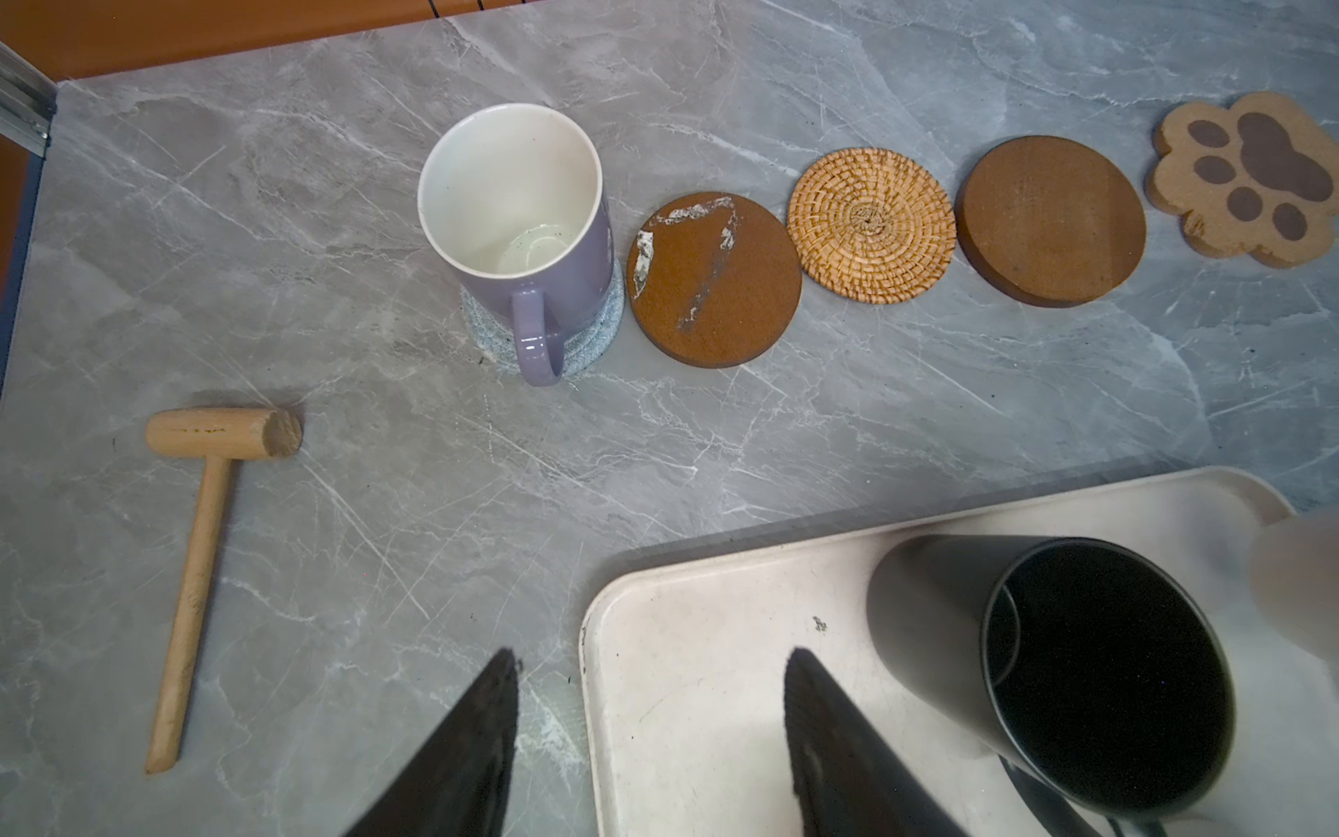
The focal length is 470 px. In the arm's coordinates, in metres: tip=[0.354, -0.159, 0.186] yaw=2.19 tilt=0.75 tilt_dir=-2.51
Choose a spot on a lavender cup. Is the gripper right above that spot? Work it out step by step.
Lavender cup: at (513, 210)
Where the gripper would land: (659, 600)
Offset right in the picture ≈ -0.085 m
Offset up in the picture ≈ 0.207 m
Picture right, in the arm's axes = (cos(yaw), sin(yaw)) = (cos(2.19), sin(2.19)) = (-0.580, 0.814)
Picture up, in the arm's axes = (-sin(yaw), cos(yaw)) = (-0.814, -0.580)
Move = offset right · picture right + offset up · picture up = -0.085 · (-0.580, 0.814) + 0.207 · (-0.814, -0.580) = (-0.119, -0.189) m
Goal = tip + move = (0.354, -0.159) + (-0.119, -0.189) = (0.235, -0.348) m
Distance to move = √((-0.119)² + (-0.189)²) = 0.223 m
Lined up (within 0.02 m)? 0.223 ≥ 0.02, so no
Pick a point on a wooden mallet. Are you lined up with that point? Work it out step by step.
Wooden mallet: at (225, 434)
Where the gripper would land: (659, 600)
Offset right in the picture ≈ -0.243 m
Offset up in the picture ≈ 0.083 m
Picture right, in the arm's axes = (cos(yaw), sin(yaw)) = (cos(2.19), sin(2.19)) = (-0.580, 0.814)
Picture up, in the arm's axes = (-sin(yaw), cos(yaw)) = (-0.814, -0.580)
Move = offset right · picture right + offset up · picture up = -0.243 · (-0.580, 0.814) + 0.083 · (-0.814, -0.580) = (0.073, -0.246) m
Goal = tip + move = (0.354, -0.159) + (0.073, -0.246) = (0.427, -0.405) m
Distance to move = √(0.073² + (-0.246)²) = 0.257 m
Lined up (within 0.02 m)? 0.257 ≥ 0.02, so no
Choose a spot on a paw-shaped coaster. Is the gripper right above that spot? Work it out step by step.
Paw-shaped coaster: at (1206, 187)
Where the gripper would land: (659, 600)
Offset right in the picture ≈ 0.350 m
Offset up in the picture ≈ 0.232 m
Picture right, in the arm's axes = (cos(yaw), sin(yaw)) = (cos(2.19), sin(2.19)) = (-0.580, 0.814)
Picture up, in the arm's axes = (-sin(yaw), cos(yaw)) = (-0.814, -0.580)
Move = offset right · picture right + offset up · picture up = 0.350 · (-0.580, 0.814) + 0.232 · (-0.814, -0.580) = (-0.392, 0.150) m
Goal = tip + move = (0.354, -0.159) + (-0.392, 0.150) = (-0.038, -0.009) m
Distance to move = √((-0.392)² + 0.150²) = 0.420 m
Lined up (within 0.02 m)? 0.420 ≥ 0.02, so no
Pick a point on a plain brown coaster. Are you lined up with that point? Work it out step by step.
Plain brown coaster: at (713, 280)
Where the gripper would land: (659, 600)
Offset right in the picture ≈ 0.035 m
Offset up in the picture ≈ 0.175 m
Picture right, in the arm's axes = (cos(yaw), sin(yaw)) = (cos(2.19), sin(2.19)) = (-0.580, 0.814)
Picture up, in the arm's axes = (-sin(yaw), cos(yaw)) = (-0.814, -0.580)
Move = offset right · picture right + offset up · picture up = 0.035 · (-0.580, 0.814) + 0.175 · (-0.814, -0.580) = (-0.163, -0.073) m
Goal = tip + move = (0.354, -0.159) + (-0.163, -0.073) = (0.191, -0.232) m
Distance to move = √((-0.163)² + (-0.073)²) = 0.179 m
Lined up (within 0.02 m)? 0.179 ≥ 0.02, so no
